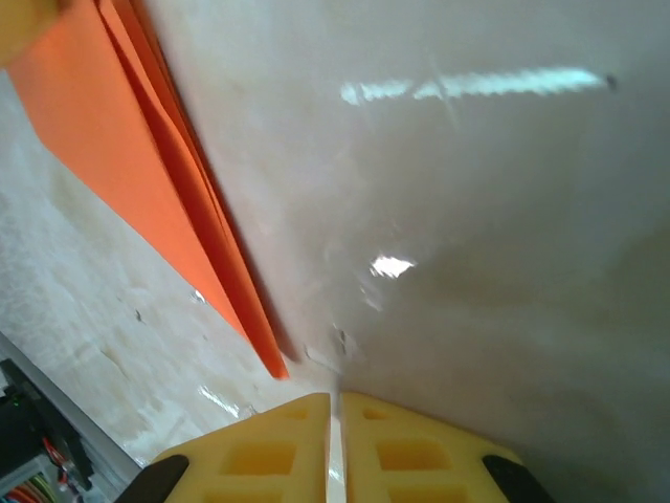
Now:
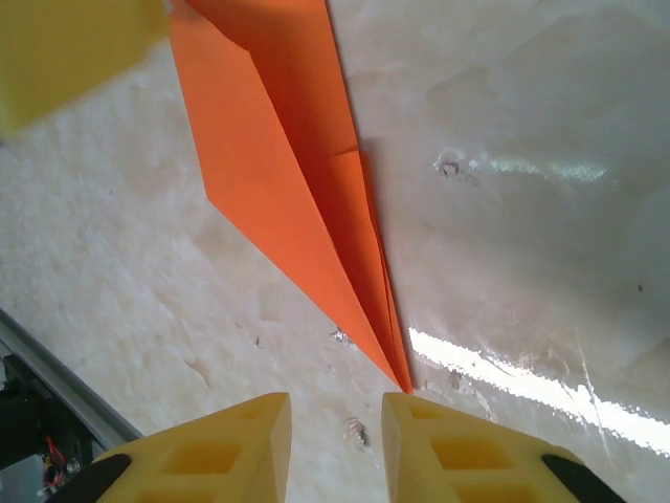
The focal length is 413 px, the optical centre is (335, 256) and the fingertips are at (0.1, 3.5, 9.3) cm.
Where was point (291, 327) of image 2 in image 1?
[158, 293]
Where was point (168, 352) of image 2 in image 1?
[86, 342]
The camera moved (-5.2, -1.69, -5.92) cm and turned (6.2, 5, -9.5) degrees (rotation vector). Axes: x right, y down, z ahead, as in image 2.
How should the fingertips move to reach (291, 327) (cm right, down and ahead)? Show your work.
In image 1: (158, 293)
Lens distortion: small
Without the rotation = (158, 293) rotated by (-6.2, -5, 9.5) degrees = (103, 306)
Parallax in x = 103 - 291 = -188 px
Pixels from centre = 103 - 335 = -232 px
Depth = (focal length * move right - pixels from centre * move ahead) / parallax = (413 * (-5.2) - (-232) * (-5.92)) / (-188) = (-2147.6 - 1373.44) / (-188) = -3521.04 / (-188) = 18.7 cm
Right of the camera = (x - centre x) * depth / focal length = (291 - 335) * 18.7 / 413 = -2.0 cm
Down from the camera = (y - centre y) * depth / focal length = (327 - 256) * 18.7 / 413 = 3.2 cm
From the fingertips = (right, down, depth) - fingertips = (-2.0, 3.2, 18.7) - (0.1, 3.5, 9.3) = (-2.1, -0.3, 9.4) cm
Would closing now pinch that exact spot? no
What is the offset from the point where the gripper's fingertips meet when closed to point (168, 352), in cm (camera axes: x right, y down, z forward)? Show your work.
In image 1: (86, 342)
Lens distortion: small
Without the rotation = (86, 342) rotated by (-6.2, -5, 9.5) degrees = (11, 347)
Parallax in x = 11 - 168 = -157 px
Pixels from centre = 11 - 335 = -324 px
Depth = (focal length * move right - pixels from centre * move ahead) / parallax = (413 * (-5.2) - (-324) * (-5.92)) / (-157) = (-2147.6 - 1918.08) / (-157) = -4065.68 / (-157) = 25.9 cm
Right of the camera: about -10.6 cm
Down from the camera: about 6.1 cm
From the fingertips = (right, down, depth) - fingertips = (-10.6, 6.1, 25.9) - (0.1, 3.5, 9.3) = (-10.7, 2.6, 16.6) cm
Would closing now pinch that exact spot? no
